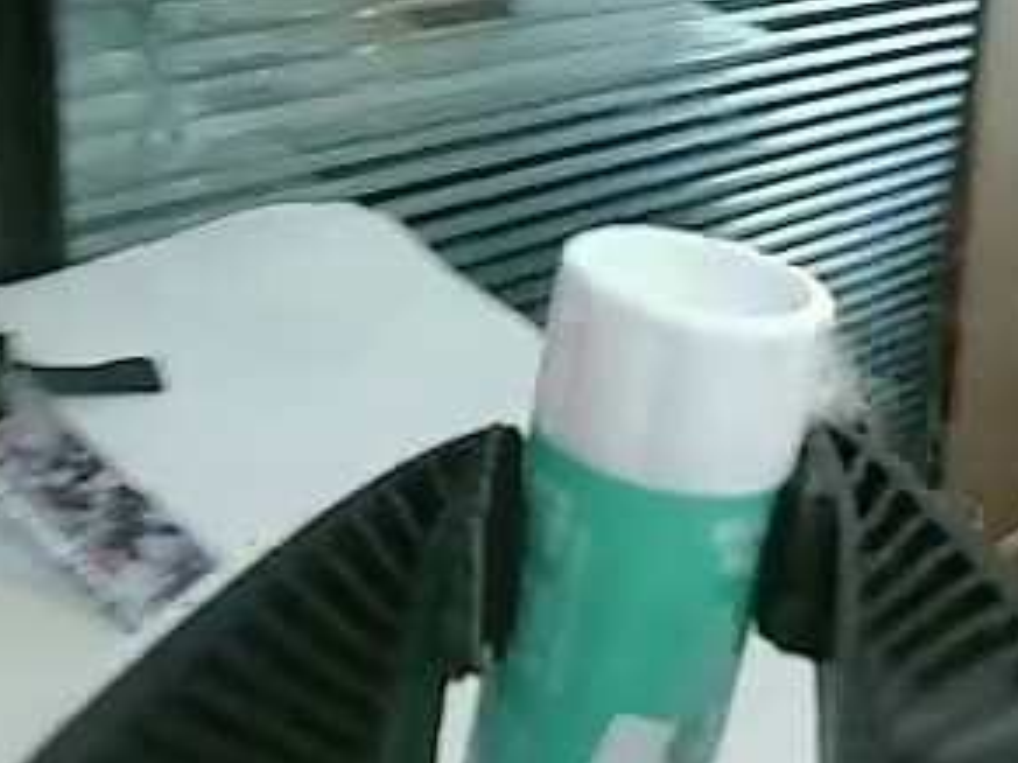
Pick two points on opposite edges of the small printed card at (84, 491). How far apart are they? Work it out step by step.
Real span ≈ 4.2 cm
Endpoints: (37, 542), (111, 463)
Span in the image = sqrt((111 - 37)^2 + (542 - 463)^2) = 108 px
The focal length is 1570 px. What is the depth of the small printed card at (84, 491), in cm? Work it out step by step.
Depth = focal length * real span / span in the image = 1570 * 4.2 / 108 = 61.1 cm
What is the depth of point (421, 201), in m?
0.985
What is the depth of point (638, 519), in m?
0.126
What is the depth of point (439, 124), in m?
0.975
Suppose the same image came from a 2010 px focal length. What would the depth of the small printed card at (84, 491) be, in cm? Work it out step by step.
Depth = focal length * real span / span in the image = 2010 * 4.2 / 108 = 78.2 cm
